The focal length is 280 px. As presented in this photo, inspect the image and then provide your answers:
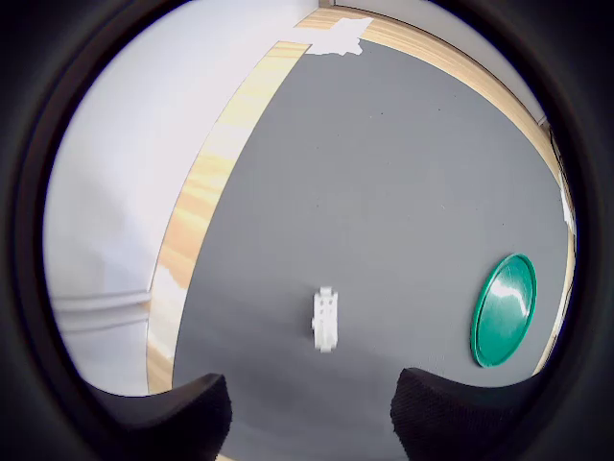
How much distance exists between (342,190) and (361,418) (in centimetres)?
14.5

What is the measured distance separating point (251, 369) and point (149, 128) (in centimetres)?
15.1

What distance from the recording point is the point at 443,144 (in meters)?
0.147

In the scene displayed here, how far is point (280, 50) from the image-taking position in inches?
6.67

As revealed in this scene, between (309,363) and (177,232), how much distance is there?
114 millimetres

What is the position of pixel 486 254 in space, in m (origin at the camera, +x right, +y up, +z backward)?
(0.114, -0.011, -0.135)

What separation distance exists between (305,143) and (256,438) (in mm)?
209

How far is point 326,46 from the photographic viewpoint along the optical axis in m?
0.166

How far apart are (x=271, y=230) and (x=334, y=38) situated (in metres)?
0.181

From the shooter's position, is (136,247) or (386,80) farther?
(386,80)

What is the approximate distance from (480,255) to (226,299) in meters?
0.157

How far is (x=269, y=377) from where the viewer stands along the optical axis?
5.47 inches

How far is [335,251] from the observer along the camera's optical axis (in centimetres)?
14.5

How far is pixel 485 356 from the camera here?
0.399 ft

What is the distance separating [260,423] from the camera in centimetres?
13.4

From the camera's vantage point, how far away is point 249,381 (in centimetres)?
13.9

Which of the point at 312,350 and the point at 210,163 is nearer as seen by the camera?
the point at 312,350

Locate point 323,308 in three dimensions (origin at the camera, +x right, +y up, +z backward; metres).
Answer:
(0.006, -0.032, -0.122)

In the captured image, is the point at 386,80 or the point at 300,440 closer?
the point at 300,440

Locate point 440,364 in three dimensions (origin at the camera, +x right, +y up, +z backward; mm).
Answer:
(82, -80, -130)

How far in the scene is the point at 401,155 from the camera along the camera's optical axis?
14.9 centimetres
